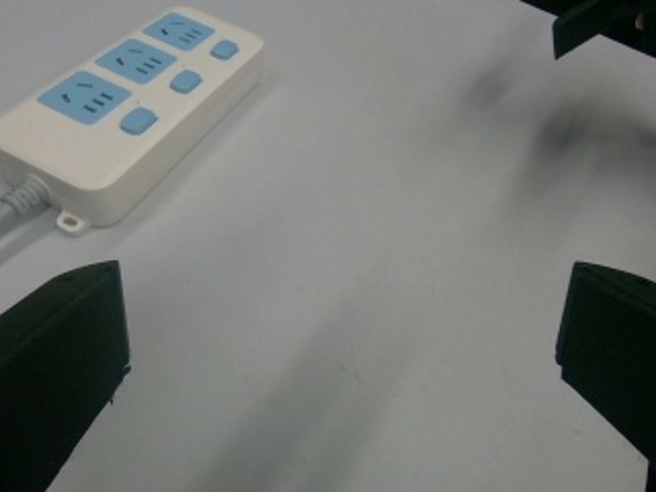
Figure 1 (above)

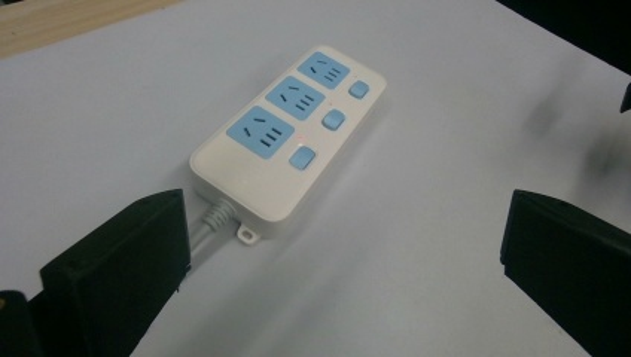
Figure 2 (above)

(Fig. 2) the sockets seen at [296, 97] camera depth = 23.6 centimetres.
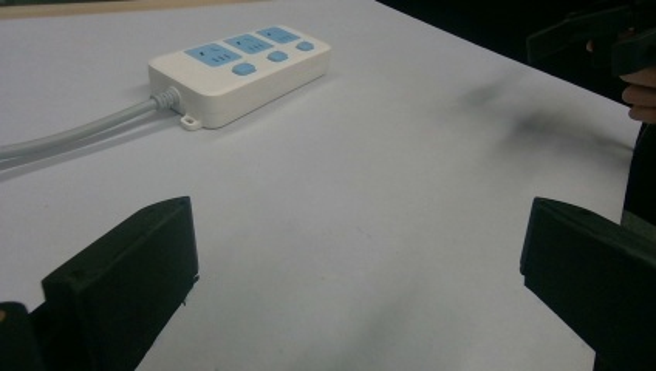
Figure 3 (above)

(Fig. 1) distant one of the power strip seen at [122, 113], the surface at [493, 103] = The surface at [493, 103].
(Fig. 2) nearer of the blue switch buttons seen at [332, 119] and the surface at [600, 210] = The blue switch buttons seen at [332, 119].
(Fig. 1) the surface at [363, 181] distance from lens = 27.2 centimetres.
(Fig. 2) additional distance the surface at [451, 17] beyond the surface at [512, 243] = 31.9 centimetres.
